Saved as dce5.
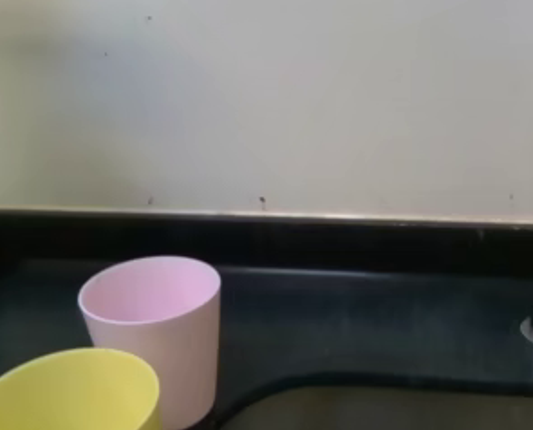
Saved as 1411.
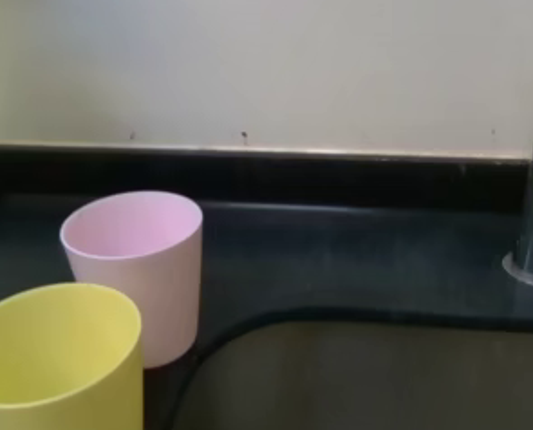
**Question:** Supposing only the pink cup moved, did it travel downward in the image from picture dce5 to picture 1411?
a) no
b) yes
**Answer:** a)

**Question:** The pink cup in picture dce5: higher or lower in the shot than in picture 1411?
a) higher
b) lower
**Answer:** b)

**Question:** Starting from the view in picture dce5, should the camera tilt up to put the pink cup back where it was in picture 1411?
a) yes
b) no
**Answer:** b)

